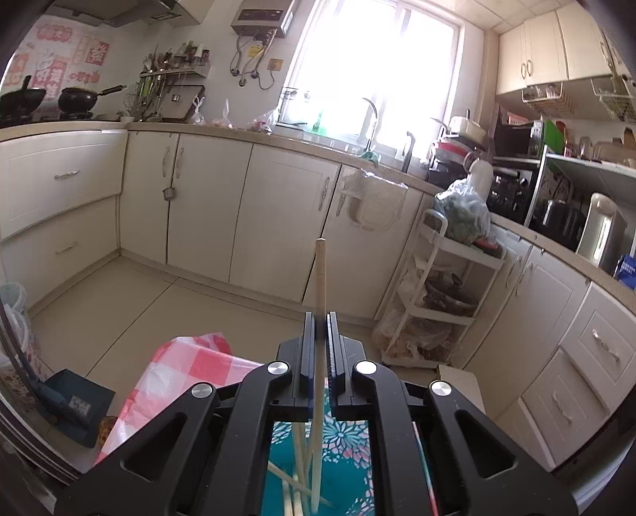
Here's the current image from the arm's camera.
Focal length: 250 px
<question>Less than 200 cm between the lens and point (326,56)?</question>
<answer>yep</answer>
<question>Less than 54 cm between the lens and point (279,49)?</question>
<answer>nope</answer>
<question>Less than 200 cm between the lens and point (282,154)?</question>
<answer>yep</answer>
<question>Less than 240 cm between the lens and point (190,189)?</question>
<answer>yep</answer>
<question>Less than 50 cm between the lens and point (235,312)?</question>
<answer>nope</answer>
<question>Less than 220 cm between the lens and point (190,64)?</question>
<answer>yep</answer>
